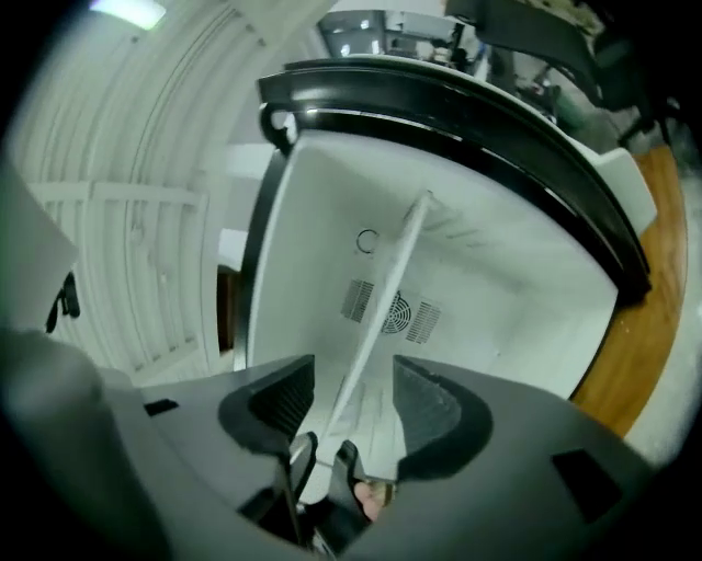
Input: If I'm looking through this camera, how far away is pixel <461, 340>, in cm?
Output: 35.4 cm
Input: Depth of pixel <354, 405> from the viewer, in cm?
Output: 30.6 cm
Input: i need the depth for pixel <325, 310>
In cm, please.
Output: 40.1 cm
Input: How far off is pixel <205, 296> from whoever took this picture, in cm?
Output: 157.3 cm
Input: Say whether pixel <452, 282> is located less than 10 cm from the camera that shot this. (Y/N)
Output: N
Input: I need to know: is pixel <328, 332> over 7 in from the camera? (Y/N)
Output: Y
